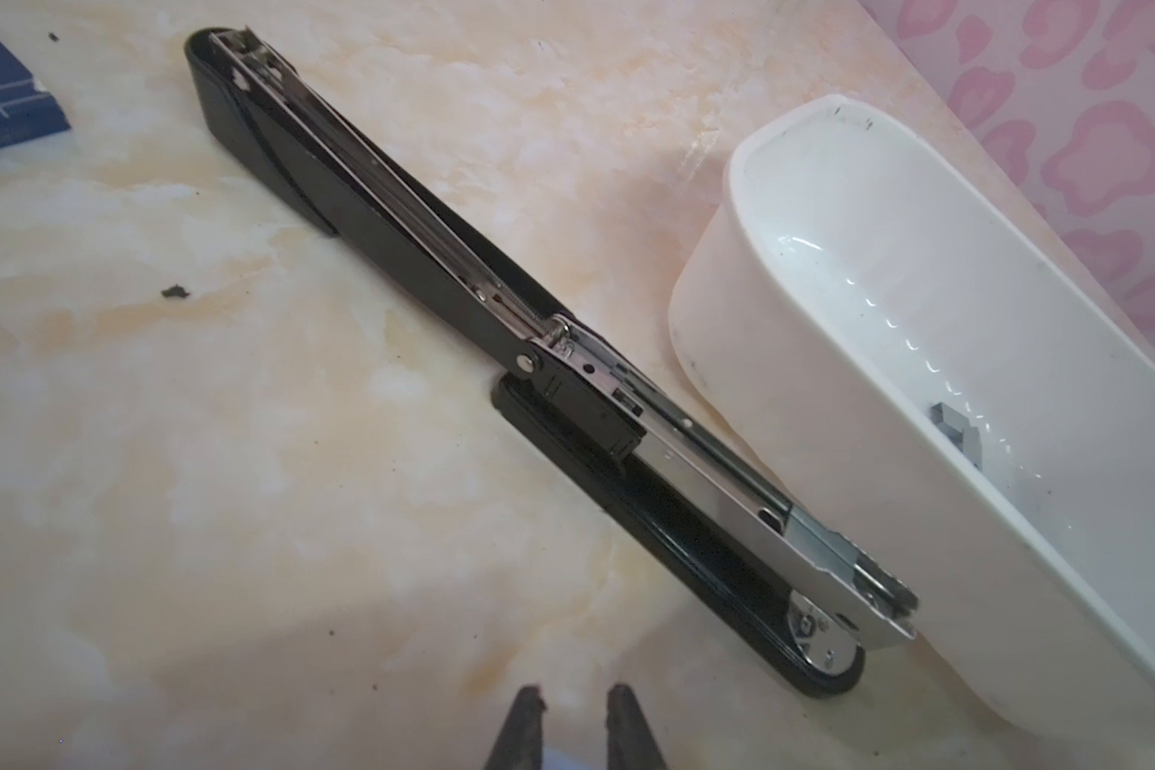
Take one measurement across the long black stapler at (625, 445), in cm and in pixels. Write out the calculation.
Real size ≈ 27.9 cm
Opposite edges: (194, 79), (864, 649)
Apparent size = √((864 - 194)² + (649 - 79)²) = 880 px
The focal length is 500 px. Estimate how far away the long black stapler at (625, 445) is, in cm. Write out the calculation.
Distance = focal length × real size / apparent size = 500 × 27.9 / 880 = 15.9 cm
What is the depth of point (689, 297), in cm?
18.6
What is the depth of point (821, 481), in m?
0.174
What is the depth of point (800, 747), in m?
0.156
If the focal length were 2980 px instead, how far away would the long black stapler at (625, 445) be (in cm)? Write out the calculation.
Distance = focal length × real size / apparent size = 2980 × 27.9 / 880 = 94.5 cm
